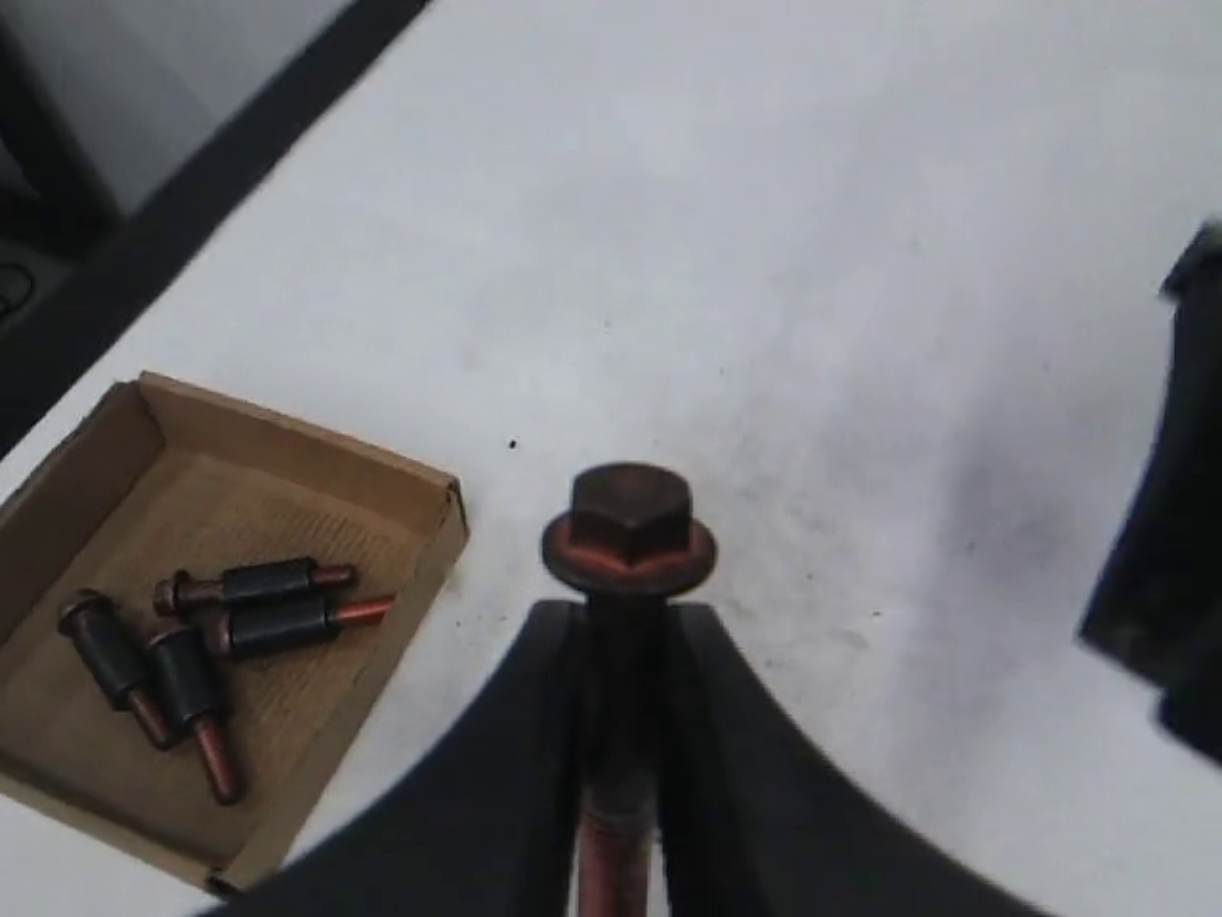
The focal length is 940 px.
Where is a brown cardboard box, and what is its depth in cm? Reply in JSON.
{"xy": [180, 476], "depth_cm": 41.5}
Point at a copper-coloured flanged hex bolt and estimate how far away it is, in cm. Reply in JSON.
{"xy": [107, 648], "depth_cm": 35.3}
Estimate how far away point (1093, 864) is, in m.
0.317
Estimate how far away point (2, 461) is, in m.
0.426
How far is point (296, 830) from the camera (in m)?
0.327
